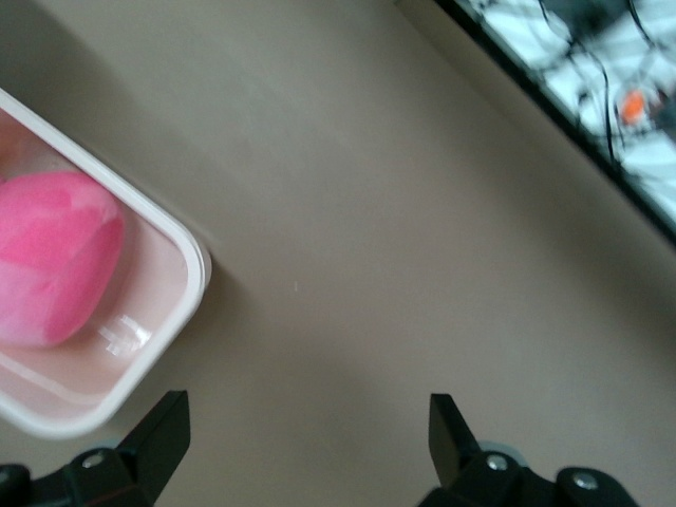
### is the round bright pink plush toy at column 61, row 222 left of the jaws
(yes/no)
Yes.

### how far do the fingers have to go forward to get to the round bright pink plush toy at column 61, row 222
About 277 millimeters along the axis.

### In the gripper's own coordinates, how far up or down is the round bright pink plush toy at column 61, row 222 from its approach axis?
It's 63 millimeters up.

